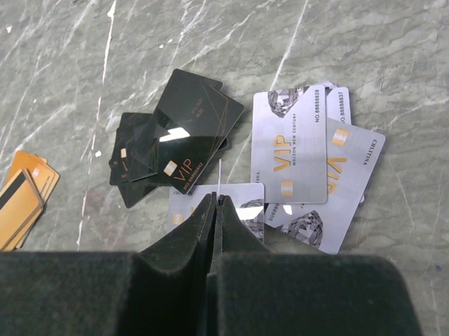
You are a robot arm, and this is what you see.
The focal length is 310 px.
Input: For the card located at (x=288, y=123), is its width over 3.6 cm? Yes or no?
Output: Yes.
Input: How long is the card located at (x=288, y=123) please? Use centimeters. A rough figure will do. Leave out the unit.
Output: 9
